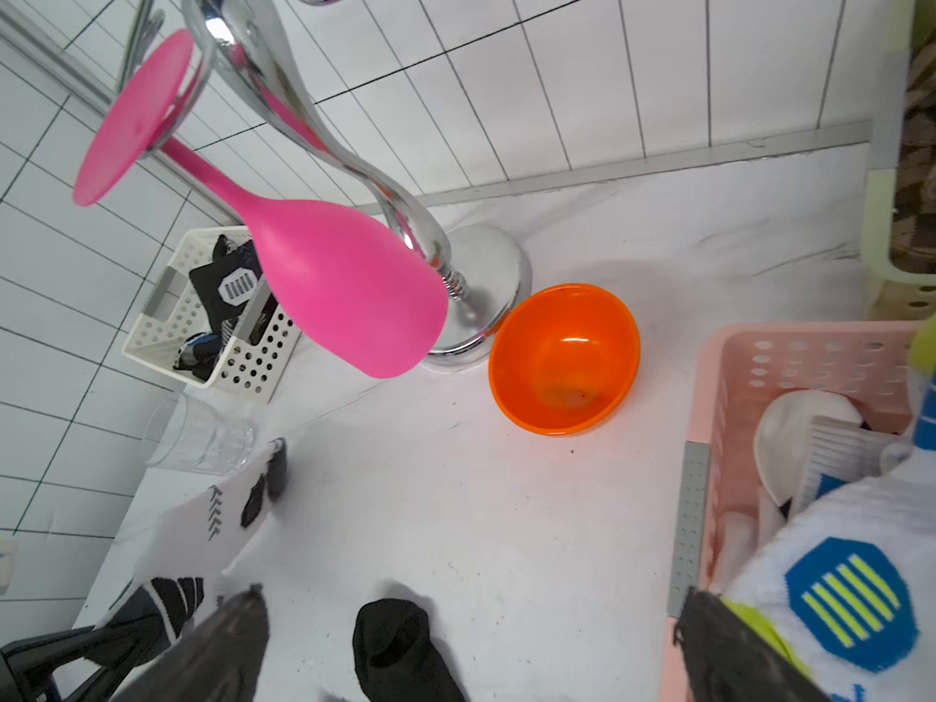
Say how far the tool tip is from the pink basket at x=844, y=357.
Approx. 244 mm
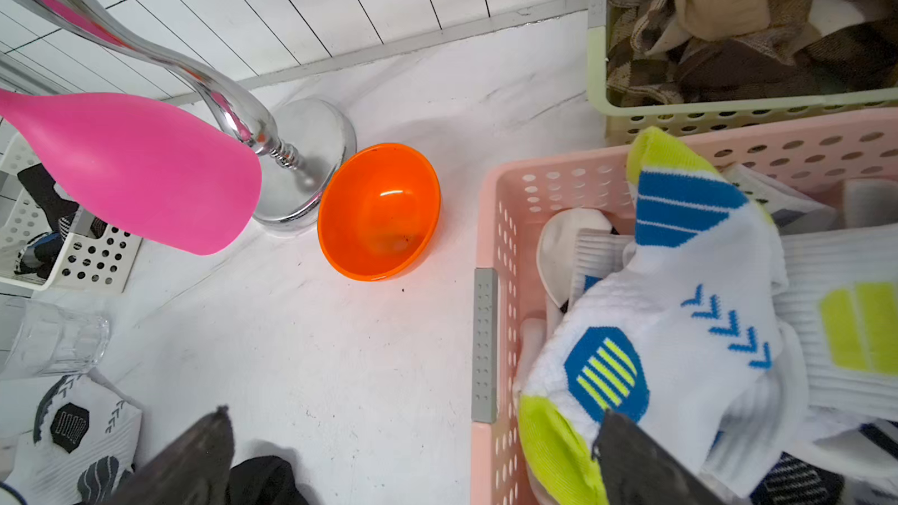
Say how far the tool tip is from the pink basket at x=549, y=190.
Approx. 205 mm
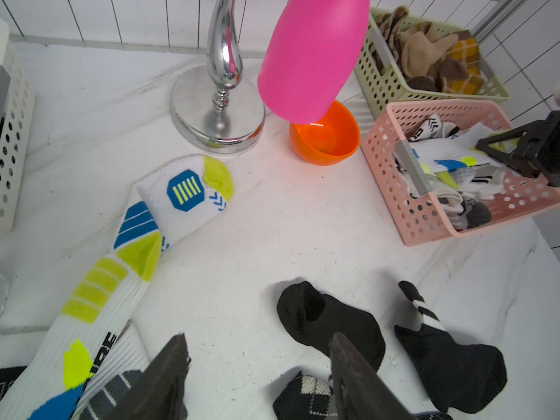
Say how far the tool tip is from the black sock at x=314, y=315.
Approx. 207 mm
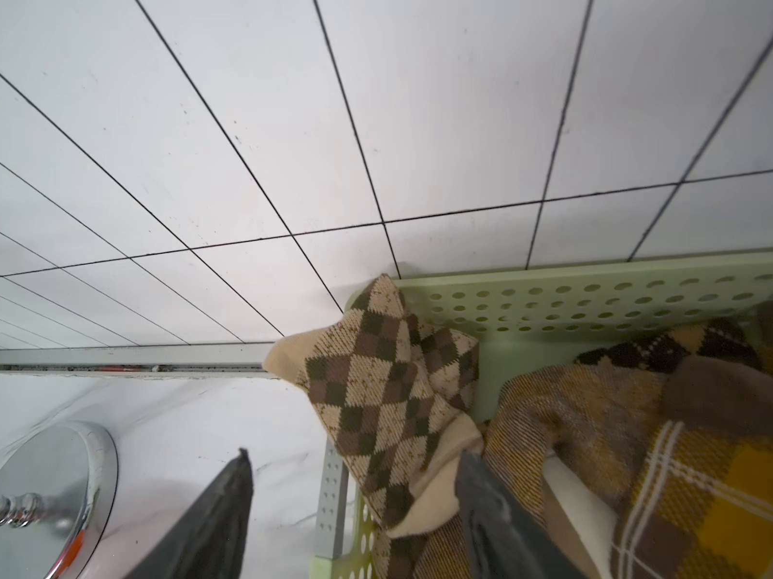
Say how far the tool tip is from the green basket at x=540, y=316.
Approx. 186 mm
